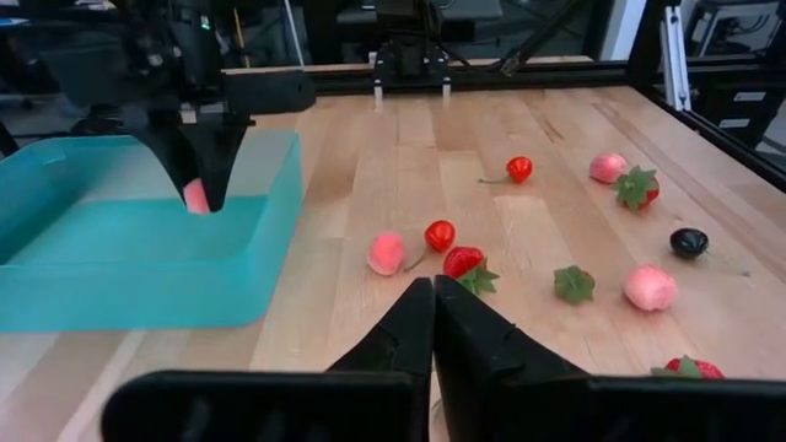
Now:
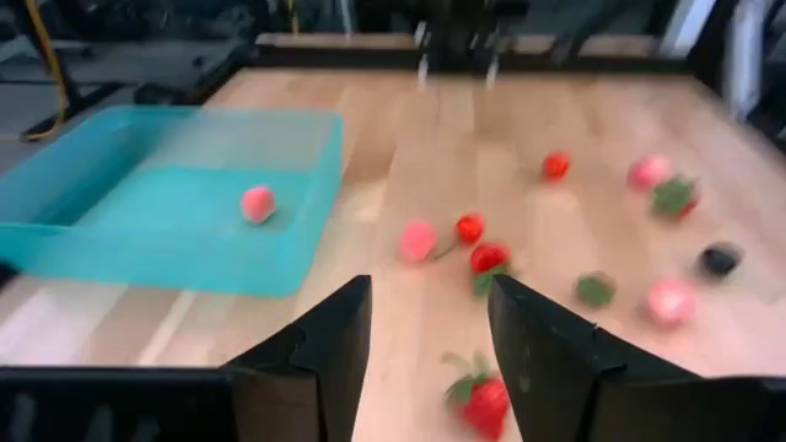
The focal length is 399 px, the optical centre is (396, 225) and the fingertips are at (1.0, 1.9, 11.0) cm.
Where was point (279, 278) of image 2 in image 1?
[239, 304]
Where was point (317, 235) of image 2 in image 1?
[279, 255]
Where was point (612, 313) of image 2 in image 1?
[595, 305]
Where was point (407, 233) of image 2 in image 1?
[375, 247]
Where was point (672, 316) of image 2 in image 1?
[654, 302]
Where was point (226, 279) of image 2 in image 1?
[178, 311]
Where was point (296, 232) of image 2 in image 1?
[255, 252]
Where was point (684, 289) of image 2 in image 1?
[661, 274]
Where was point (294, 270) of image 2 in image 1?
[255, 295]
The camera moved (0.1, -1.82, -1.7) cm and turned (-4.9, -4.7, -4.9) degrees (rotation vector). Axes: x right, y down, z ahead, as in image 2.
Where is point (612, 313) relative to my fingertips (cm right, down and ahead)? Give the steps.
Match in image 1: (595, 305)
Lens distortion: small
With the camera's turn undone = (595, 305) rotated by (4.9, 4.7, 4.9) degrees = (628, 291)
Shift in y = 291 - 313 = -22 px
Pixels from centre = 291 - 225 = 66 px
Depth = (focal length · move down - pixels from centre · move ahead) / shift = (399 · (-1.82) - 66 · (-1.7)) / (-22) = (-726.18 - (-112.2)) / (-22) = -613.98 / (-22) = 27.9 cm
Right of the camera ≈ 15.2 cm
Down from the camera ≈ 6.3 cm
Offset = (right, down, depth) - fingertips = (15.2, 6.3, 27.9) - (1.0, 1.9, 11.0) = (14.2, 4.4, 16.9) cm
Is that point where the fingertips would close? no
